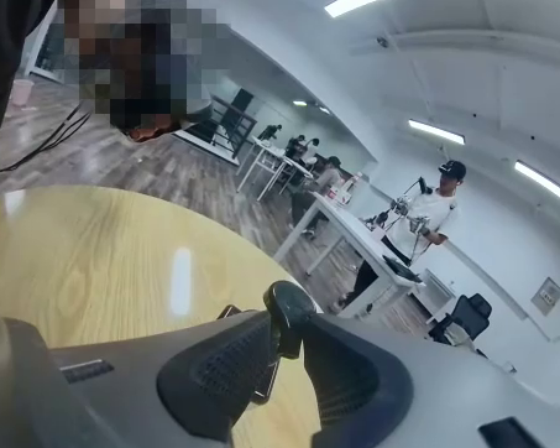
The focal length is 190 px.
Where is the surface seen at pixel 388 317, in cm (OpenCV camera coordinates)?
(150.3, 132.1, 224.6)

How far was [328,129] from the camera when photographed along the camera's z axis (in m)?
5.548

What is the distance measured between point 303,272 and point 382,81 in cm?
457.5

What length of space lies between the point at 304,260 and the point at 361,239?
133.5cm

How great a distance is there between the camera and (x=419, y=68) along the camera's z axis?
2.270 m

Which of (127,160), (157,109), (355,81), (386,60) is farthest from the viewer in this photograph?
(355,81)

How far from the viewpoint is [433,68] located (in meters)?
2.040

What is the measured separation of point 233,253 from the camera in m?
0.366

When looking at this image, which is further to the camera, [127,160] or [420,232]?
[127,160]

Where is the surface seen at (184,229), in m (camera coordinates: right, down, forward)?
(-0.178, 0.011, 0.331)

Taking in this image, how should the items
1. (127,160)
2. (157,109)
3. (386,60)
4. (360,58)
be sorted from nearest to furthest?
(157,109) → (127,160) → (386,60) → (360,58)

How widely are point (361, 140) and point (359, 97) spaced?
1.162 m

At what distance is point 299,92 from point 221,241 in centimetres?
659.7

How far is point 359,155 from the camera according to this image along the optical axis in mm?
5276

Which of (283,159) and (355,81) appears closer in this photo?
(283,159)

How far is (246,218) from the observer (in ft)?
7.744

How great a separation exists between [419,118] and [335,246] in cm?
431.3

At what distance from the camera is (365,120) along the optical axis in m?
4.214

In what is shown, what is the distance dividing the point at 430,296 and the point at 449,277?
0.577 meters

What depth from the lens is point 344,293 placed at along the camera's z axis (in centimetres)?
215.5

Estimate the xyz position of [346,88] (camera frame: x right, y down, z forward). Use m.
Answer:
(1.545, -3.158, 3.612)

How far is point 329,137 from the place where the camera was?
5619 millimetres
